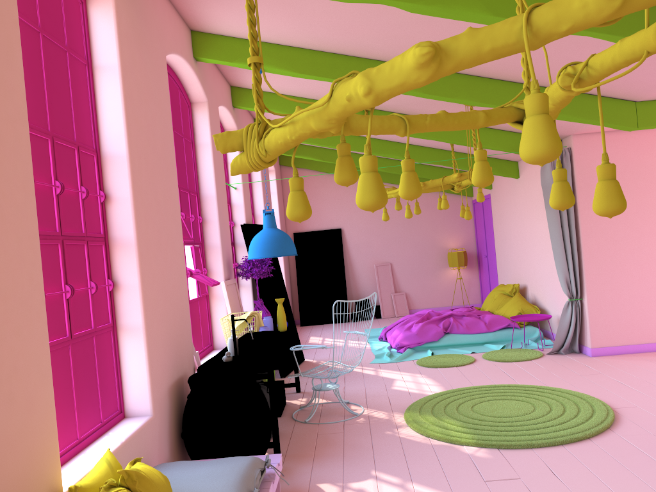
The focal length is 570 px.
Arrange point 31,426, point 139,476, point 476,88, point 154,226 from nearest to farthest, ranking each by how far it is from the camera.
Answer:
point 31,426
point 139,476
point 154,226
point 476,88

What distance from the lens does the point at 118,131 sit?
12.7 ft

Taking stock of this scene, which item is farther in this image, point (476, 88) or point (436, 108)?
point (436, 108)

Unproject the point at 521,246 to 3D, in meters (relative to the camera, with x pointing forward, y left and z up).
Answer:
(10.02, -3.42, 0.11)

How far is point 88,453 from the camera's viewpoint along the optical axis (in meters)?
3.17

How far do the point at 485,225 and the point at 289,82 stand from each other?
6.74m

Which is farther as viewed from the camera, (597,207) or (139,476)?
(139,476)

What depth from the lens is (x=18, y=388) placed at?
2.36 metres

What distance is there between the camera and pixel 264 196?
1044cm

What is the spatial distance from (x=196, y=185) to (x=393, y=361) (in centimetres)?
386

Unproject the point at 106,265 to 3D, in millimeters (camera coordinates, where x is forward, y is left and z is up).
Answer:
(3801, 1485, -87)

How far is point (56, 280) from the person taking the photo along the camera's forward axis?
3.16m

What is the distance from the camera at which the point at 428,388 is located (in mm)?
6634

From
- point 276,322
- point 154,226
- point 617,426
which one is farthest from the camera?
point 276,322

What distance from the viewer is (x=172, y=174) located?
4787mm

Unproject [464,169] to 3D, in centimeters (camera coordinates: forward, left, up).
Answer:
(988, -238, 145)

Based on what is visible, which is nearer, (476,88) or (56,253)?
(56,253)

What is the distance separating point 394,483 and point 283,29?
4131 mm

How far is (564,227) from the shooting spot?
24.8 feet

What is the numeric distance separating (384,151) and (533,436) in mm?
6214

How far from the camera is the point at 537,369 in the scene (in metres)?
7.04

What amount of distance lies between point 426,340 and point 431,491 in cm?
507

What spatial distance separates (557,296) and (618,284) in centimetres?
117
